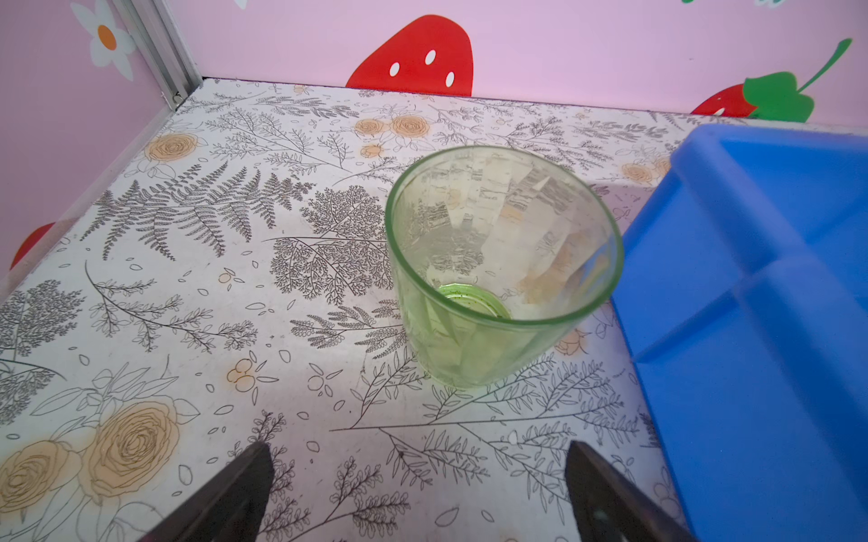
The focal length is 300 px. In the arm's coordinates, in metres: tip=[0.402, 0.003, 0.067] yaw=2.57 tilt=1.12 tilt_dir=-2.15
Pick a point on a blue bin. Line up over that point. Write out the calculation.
Blue bin: pixel (739, 298)
Going straight down, the gripper lands at: (415, 485)
Error right in the picture ≈ 0.105 m
Error up in the picture ≈ 0.039 m
Picture right, in the arm's axes = (cos(yaw), sin(yaw)) = (cos(2.57), sin(2.57)) = (-0.841, 0.541)
Picture up, in the arm's axes = (-sin(yaw), cos(yaw)) = (-0.541, -0.841)
Move = error right · picture right + error up · picture up = 0.105 · (-0.841, 0.541) + 0.039 · (-0.541, -0.841) = (-0.109, 0.024) m
New position = tip + move = (0.402, 0.003) + (-0.109, 0.024) = (0.293, 0.027) m
Length of the move = √((-0.109)² + 0.024²) = 0.112 m
Lined up before moving (within 0.02 m)? 0.112 ≥ 0.02, so no
